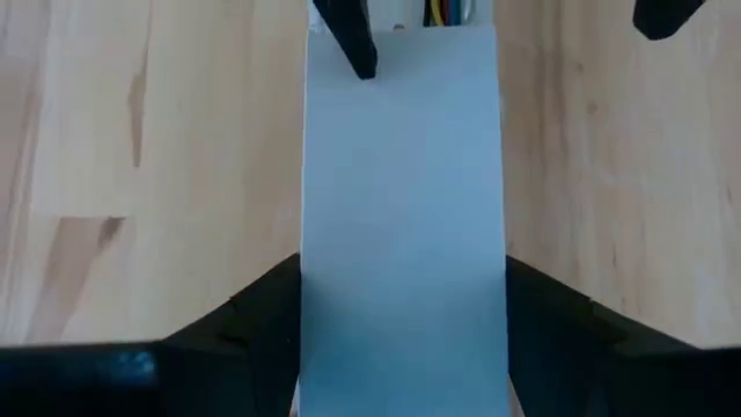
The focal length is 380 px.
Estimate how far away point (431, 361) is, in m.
0.081
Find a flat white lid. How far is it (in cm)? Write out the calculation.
Pixel: (403, 209)
Edge pixels: (302, 208), (503, 208)
Span in the image = 503 − 302 = 201 px
True span ≈ 4.5 cm
Depth = focal length × true span / span in the image = 380 × 4.5 / 201 = 8.5 cm
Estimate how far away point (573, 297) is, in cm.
7.7
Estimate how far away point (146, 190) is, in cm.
14.0
